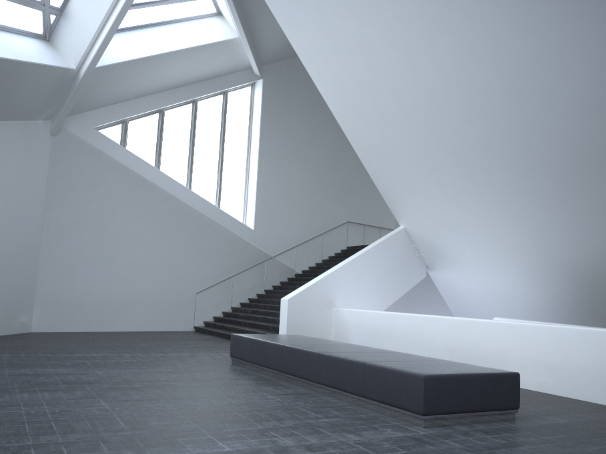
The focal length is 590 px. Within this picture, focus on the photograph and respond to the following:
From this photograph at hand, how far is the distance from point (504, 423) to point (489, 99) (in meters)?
6.06

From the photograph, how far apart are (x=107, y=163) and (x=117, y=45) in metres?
3.55

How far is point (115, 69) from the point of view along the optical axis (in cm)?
1685

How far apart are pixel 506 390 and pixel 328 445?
2.66 metres

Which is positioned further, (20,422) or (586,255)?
(586,255)

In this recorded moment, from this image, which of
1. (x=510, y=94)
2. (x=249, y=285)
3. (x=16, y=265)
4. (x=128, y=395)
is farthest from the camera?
(x=249, y=285)

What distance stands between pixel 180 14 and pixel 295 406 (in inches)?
580

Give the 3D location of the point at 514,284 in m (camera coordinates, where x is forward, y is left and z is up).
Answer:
(15.99, -5.74, -1.56)

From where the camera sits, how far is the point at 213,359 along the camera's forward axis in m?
12.1

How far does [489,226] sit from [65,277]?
38.9 feet

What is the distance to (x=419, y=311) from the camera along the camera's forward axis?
2590 cm

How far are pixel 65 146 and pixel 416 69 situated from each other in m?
10.8

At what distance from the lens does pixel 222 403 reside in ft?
23.9

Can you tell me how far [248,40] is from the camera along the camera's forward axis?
1965 cm

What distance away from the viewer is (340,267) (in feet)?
52.4

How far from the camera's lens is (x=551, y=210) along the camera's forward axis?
1191 cm

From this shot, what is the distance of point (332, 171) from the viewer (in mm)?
25246

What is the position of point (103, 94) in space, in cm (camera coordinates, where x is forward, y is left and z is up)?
(1763, 590, 393)

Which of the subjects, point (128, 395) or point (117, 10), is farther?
point (117, 10)

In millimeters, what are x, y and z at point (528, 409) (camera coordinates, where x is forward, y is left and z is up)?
(7897, -3031, -2444)

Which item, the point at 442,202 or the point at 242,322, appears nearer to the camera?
the point at 442,202

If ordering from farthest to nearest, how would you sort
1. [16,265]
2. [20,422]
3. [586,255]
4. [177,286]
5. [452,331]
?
[177,286]
[16,265]
[586,255]
[452,331]
[20,422]

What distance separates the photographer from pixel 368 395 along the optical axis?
23.9 ft
